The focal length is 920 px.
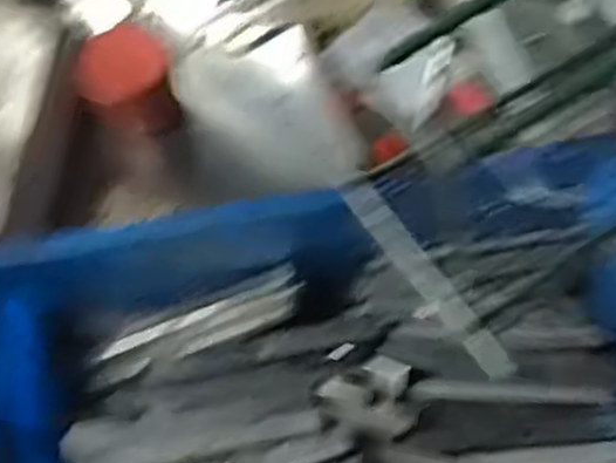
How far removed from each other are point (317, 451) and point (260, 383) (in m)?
0.076

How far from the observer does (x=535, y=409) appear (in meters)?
0.681

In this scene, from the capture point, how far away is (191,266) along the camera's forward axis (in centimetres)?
77.3

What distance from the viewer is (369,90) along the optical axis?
34.49 inches

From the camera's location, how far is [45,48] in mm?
813

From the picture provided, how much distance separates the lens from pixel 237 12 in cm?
93.2

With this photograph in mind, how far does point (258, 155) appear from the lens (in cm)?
90.1

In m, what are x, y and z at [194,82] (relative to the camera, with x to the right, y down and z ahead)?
(-0.105, -0.138, 0.901)

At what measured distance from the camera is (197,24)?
37.38 inches

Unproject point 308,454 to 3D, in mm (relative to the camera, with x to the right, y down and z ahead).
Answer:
(1, 161, 655)

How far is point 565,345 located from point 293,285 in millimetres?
206

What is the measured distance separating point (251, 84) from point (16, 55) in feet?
0.677

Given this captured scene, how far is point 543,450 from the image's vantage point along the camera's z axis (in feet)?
2.148

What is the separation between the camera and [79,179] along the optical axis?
86.4 cm

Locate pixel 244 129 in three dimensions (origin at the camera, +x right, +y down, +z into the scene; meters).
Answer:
(-0.059, -0.095, 0.900)

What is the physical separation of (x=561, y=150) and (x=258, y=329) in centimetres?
26.0

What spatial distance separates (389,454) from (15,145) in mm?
398

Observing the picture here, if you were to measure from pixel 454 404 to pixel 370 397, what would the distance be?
0.064 meters
